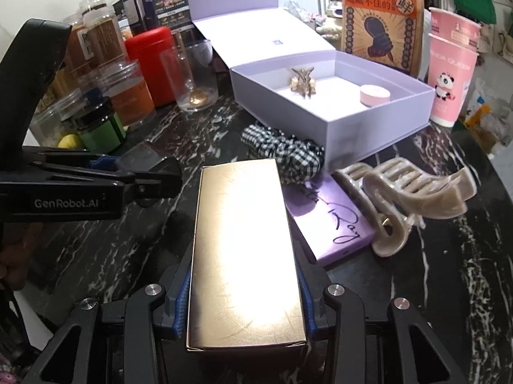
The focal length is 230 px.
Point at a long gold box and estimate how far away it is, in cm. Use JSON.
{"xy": [244, 287], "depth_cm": 8.4}
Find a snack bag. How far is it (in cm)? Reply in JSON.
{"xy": [386, 34], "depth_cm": 27.8}
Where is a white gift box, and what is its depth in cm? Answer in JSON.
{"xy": [258, 38], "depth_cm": 35.9}
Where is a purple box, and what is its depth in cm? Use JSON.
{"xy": [332, 226], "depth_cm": 15.1}
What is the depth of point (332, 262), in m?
0.147
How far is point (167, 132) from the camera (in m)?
0.324
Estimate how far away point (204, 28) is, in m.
0.378
